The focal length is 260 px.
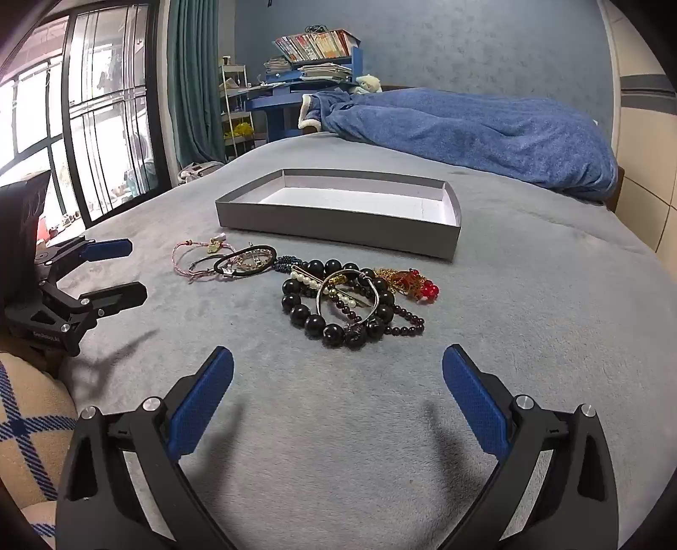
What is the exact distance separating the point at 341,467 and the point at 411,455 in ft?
0.11

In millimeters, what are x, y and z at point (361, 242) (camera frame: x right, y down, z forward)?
(28, -36, 268)

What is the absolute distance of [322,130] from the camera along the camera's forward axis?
103.3 centimetres

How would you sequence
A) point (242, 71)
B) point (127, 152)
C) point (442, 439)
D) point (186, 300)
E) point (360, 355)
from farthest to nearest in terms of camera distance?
1. point (242, 71)
2. point (127, 152)
3. point (186, 300)
4. point (360, 355)
5. point (442, 439)

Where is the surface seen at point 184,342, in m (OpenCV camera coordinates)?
(-0.108, 0.047, 0.160)

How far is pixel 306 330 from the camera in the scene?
170 millimetres

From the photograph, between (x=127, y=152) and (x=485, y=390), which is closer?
(x=485, y=390)

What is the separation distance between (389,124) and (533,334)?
3.376 feet

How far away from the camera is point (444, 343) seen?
0.16 m

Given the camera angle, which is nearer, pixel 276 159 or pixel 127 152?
pixel 276 159

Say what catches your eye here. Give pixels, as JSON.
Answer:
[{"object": "window", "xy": [76, 119]}]

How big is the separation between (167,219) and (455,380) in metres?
0.45

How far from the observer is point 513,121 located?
724 mm

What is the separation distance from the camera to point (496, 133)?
75.8 cm

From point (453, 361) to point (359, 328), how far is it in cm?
7.0

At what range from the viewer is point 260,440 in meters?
0.11

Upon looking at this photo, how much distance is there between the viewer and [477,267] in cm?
24.0

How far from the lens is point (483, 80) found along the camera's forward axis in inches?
44.01
